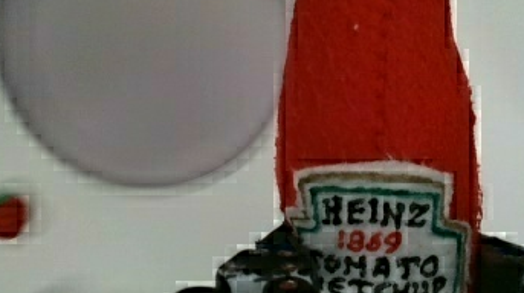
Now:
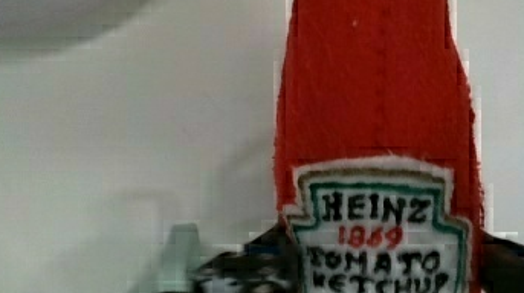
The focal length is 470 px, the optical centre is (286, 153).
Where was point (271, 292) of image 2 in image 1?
on the gripper
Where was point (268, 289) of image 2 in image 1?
on the gripper
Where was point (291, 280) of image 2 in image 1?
on the gripper
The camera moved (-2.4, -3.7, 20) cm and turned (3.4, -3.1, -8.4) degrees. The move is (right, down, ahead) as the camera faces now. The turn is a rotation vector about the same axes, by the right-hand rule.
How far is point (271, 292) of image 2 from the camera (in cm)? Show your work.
Match in image 1: it moves with the camera, so can't triangulate
Depth by eye ≈ 10.6 cm
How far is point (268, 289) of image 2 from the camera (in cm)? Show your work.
Match in image 1: it moves with the camera, so can't triangulate
Depth by eye ≈ 10.8 cm
